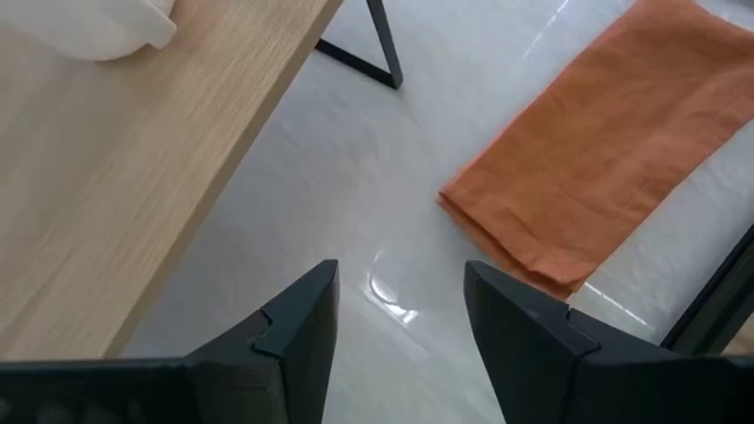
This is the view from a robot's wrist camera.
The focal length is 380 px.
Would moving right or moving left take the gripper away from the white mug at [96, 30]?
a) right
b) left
a
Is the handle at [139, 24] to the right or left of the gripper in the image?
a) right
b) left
b
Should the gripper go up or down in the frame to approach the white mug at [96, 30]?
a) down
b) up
b
